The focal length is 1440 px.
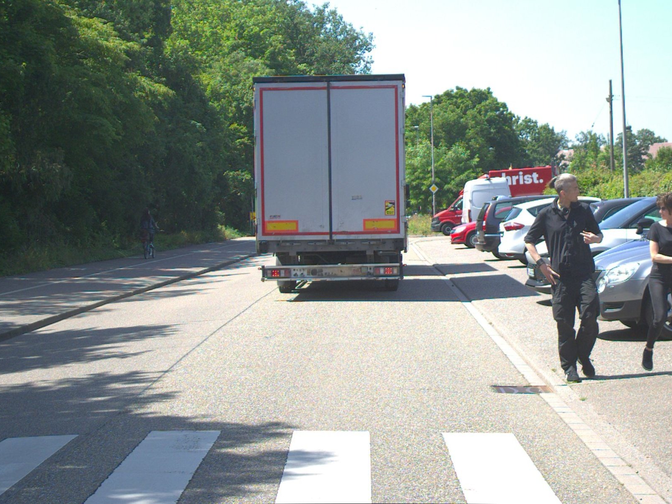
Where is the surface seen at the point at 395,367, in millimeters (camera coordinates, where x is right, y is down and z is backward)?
(586, 1141, -14268)

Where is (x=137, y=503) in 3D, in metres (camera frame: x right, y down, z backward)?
(-1.06, 1.33, -7.67)

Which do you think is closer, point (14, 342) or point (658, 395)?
point (658, 395)

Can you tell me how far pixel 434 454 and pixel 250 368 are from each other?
5216 millimetres

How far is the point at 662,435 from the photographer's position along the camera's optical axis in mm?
9924

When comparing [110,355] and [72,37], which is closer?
[110,355]

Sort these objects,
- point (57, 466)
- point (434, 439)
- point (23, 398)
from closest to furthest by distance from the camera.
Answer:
point (57, 466), point (434, 439), point (23, 398)

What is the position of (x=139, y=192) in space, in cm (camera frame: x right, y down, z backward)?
(-832, -251, -6111)

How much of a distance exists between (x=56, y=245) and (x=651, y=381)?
3316 centimetres

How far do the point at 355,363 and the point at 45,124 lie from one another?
91.6ft

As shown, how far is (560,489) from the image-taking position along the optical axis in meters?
8.15

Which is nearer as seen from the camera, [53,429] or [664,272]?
[53,429]

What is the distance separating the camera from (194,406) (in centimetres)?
1146

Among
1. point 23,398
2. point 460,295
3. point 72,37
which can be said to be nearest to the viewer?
point 23,398

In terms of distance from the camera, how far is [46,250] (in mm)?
42312

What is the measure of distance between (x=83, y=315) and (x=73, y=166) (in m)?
20.1

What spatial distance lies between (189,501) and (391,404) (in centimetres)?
415

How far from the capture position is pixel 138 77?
54817mm

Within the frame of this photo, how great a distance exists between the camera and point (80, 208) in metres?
50.3

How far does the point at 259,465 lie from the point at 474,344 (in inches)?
322

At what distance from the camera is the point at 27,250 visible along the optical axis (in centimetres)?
4028

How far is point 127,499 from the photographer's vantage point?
7.82 metres

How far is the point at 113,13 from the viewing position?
57894 mm
